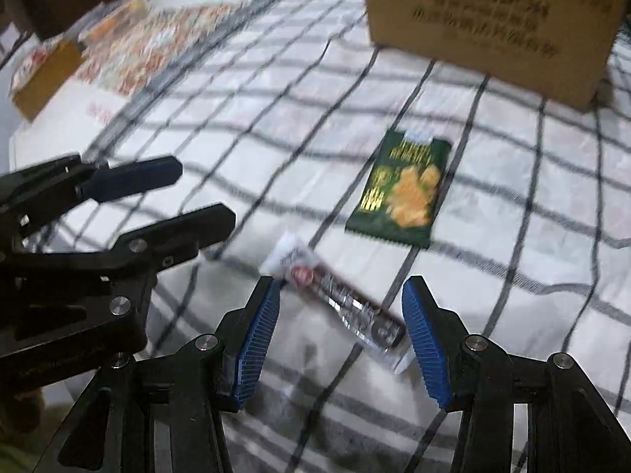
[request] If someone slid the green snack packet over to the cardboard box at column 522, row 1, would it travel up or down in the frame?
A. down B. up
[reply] B.
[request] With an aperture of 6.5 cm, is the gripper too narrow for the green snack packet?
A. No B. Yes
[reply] A.
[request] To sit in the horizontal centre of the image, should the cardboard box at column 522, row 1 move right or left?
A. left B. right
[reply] A.
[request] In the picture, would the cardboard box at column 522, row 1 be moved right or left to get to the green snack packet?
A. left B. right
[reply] A.
